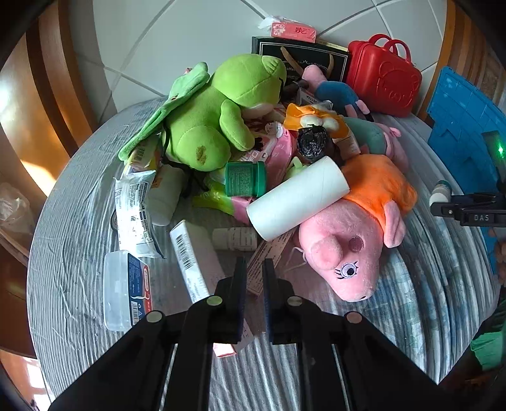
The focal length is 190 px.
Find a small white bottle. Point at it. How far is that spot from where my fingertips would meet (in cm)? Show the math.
Where the fingertips would meet: at (252, 265), depth ≈ 13.1 cm
Small white bottle: at (236, 239), depth ≈ 21.5 cm
Ahead = object depth − fingertip depth = 21.5 − 13.1 = 8.4 cm
Right of the fingertips ≈ -1.8 cm
Down from the fingertips ≈ -0.7 cm
Straight-line distance = √(ahead² + right² + down²) = √(8.4² + (-1.8)² + (-0.7)²) = 8.6 cm
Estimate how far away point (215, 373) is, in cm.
15.0
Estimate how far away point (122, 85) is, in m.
0.43
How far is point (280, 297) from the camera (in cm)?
8.1
